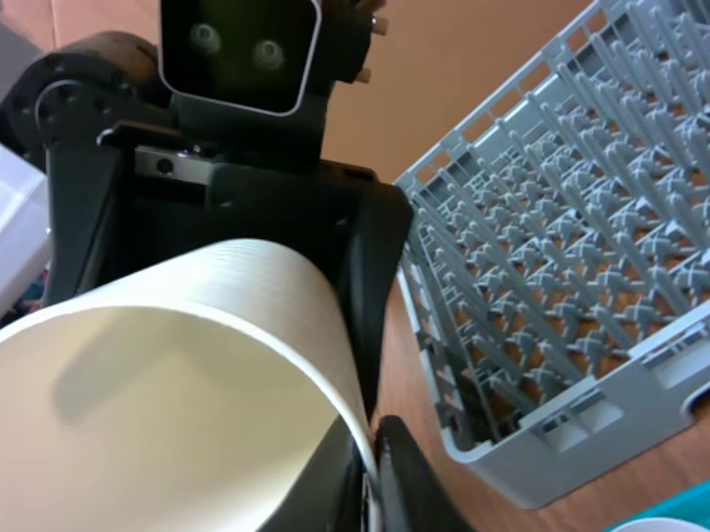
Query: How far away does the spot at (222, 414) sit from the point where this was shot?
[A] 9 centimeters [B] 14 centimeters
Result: B
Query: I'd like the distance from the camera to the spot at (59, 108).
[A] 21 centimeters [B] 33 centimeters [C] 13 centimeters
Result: A
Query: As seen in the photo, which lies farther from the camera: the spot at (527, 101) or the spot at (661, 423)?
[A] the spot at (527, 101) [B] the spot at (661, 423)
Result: A
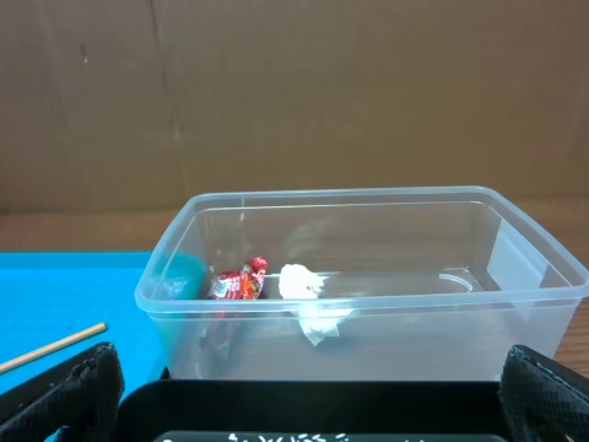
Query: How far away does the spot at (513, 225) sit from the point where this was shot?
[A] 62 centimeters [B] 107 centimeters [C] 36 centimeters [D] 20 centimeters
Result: C
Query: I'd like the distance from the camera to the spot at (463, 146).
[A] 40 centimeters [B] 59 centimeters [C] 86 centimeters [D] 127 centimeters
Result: B
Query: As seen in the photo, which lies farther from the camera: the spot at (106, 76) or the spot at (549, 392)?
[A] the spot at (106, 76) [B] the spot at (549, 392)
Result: A
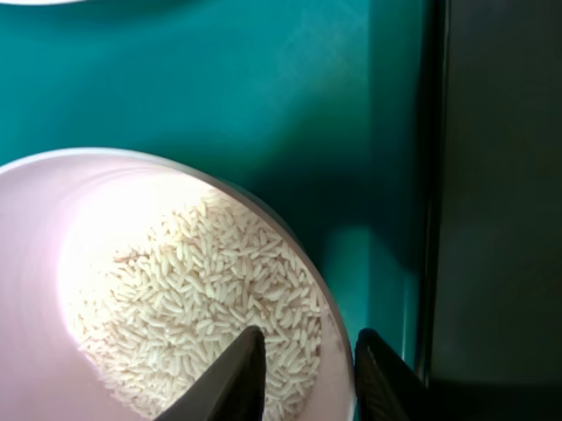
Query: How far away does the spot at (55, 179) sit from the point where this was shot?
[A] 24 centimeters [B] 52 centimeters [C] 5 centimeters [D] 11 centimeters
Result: D
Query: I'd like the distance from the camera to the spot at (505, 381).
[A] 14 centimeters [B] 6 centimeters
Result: A
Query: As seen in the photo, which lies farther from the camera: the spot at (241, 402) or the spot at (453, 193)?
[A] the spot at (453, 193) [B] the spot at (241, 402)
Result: A
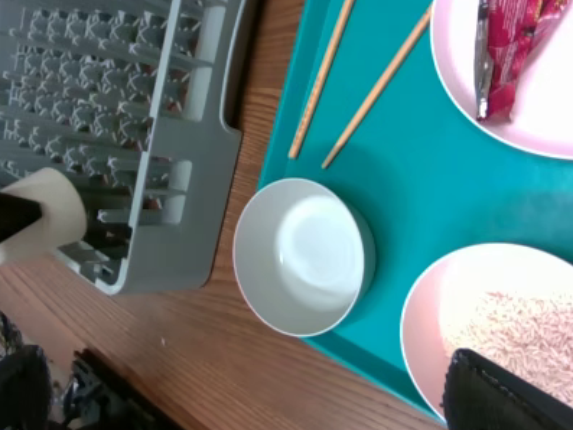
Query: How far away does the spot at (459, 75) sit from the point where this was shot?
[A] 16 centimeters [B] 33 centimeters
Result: B
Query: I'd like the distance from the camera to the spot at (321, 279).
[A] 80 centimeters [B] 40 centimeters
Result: B
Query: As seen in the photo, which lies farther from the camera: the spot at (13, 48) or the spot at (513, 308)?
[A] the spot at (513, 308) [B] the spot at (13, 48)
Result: B
